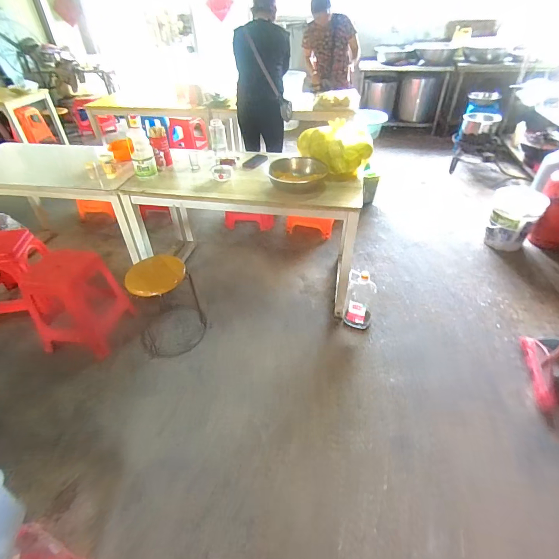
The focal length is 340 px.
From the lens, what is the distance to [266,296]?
2.058 meters

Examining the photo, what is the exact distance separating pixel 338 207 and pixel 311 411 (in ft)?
2.997

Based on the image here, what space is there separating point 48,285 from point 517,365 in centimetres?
234.1

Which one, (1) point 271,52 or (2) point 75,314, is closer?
(2) point 75,314

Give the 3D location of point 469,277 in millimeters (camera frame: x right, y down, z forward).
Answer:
(1204, -16, 2152)

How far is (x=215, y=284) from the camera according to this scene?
2.102 meters

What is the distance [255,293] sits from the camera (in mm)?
2072

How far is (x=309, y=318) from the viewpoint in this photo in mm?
1947

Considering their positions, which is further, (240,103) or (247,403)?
(240,103)

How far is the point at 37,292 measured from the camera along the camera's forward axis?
161.4 centimetres

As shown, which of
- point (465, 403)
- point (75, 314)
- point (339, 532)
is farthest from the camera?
point (75, 314)

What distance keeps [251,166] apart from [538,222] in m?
1.919

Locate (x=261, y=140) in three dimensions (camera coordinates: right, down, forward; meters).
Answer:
(-0.144, -1.102, 2.662)

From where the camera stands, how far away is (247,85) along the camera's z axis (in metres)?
2.394

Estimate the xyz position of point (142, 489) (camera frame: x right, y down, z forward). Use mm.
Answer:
(-518, 795, 1283)

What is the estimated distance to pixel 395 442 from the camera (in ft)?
4.629

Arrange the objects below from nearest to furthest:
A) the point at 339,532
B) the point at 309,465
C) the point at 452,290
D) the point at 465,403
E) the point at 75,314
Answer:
the point at 339,532 → the point at 309,465 → the point at 465,403 → the point at 75,314 → the point at 452,290

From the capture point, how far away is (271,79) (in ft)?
7.669

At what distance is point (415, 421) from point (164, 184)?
1667 millimetres

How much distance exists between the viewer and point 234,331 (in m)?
1.876

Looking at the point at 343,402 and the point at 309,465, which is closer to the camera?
the point at 309,465

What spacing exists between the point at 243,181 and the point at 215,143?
1.336 feet

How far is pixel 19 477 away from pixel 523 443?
1969 millimetres
